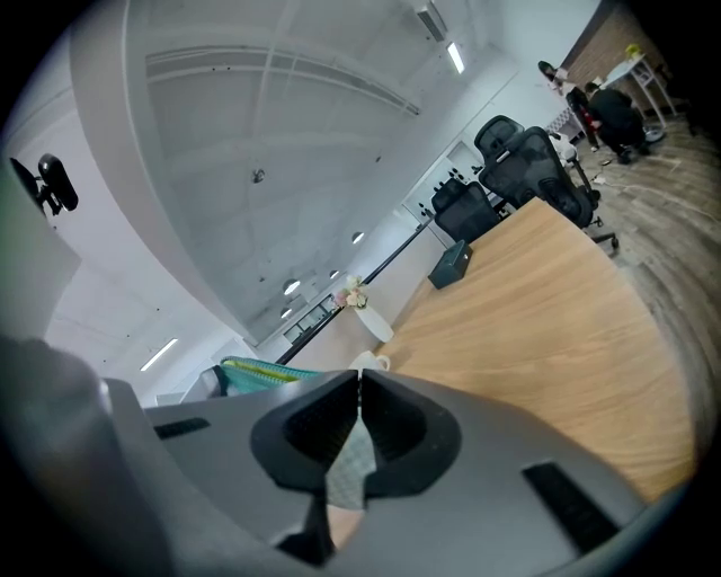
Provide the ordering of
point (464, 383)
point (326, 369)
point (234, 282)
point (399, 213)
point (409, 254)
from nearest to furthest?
point (464, 383), point (326, 369), point (409, 254), point (234, 282), point (399, 213)

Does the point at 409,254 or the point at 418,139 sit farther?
the point at 418,139

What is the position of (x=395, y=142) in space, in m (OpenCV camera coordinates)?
(1.077, -4.279, 4.166)

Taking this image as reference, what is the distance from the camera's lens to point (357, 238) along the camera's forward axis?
6.473 meters

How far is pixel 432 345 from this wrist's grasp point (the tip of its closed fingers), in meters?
0.409

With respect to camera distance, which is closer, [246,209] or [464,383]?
[464,383]

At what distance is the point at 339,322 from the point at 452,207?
4.476 feet

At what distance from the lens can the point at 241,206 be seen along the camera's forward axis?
257.4cm

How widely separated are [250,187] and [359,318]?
10.277ft

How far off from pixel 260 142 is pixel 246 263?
8.978 ft

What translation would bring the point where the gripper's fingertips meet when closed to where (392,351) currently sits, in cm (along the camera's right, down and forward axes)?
(12.6, 19.0, 48.7)

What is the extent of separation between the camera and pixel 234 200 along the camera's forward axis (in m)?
2.356

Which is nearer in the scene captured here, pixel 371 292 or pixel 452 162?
pixel 371 292

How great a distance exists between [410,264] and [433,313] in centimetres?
56.6

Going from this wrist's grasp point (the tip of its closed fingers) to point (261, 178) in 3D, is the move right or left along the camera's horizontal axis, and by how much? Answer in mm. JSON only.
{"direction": "left", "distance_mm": 1256}

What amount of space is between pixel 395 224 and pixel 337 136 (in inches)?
151.55

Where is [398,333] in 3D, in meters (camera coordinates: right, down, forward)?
(0.162, 0.204, 0.696)

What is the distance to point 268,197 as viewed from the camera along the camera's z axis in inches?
114.89

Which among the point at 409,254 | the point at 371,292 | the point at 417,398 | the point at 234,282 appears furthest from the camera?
the point at 234,282

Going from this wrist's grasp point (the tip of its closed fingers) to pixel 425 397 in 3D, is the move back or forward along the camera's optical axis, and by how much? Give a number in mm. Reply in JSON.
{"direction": "back", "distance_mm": 42}

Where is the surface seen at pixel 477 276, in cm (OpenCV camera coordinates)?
(40.9, -2.9, 52.6)

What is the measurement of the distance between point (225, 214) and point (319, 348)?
3.202m

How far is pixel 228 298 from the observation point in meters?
3.942

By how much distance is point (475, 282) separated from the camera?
1.662 feet

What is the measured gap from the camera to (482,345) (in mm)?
292

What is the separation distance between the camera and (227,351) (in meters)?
3.875

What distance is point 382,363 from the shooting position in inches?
19.98
